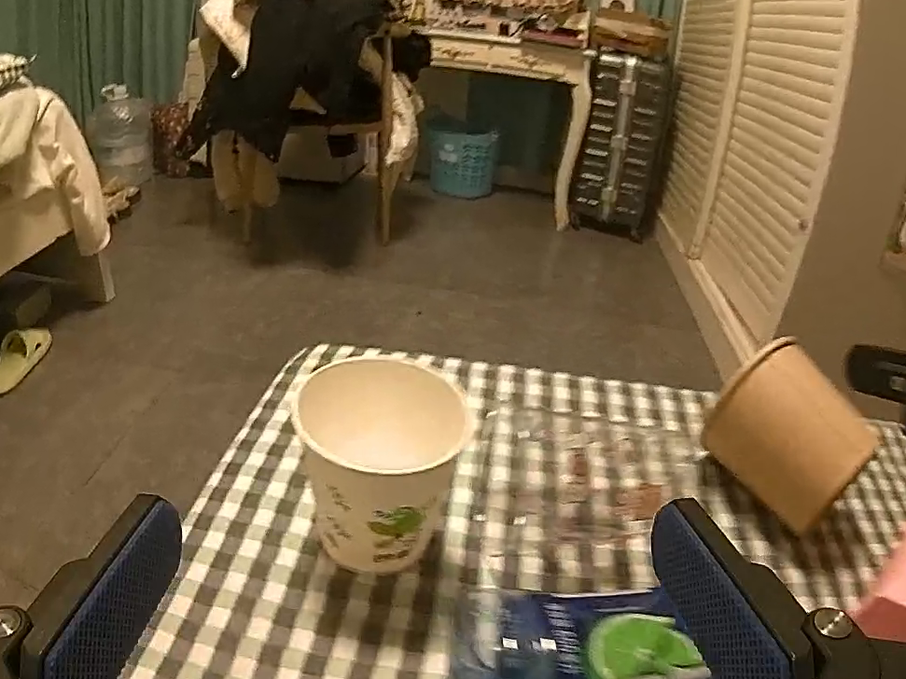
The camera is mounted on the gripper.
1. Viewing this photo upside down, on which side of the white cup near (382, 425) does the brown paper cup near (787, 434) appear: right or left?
left
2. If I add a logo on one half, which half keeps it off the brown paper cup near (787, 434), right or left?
left
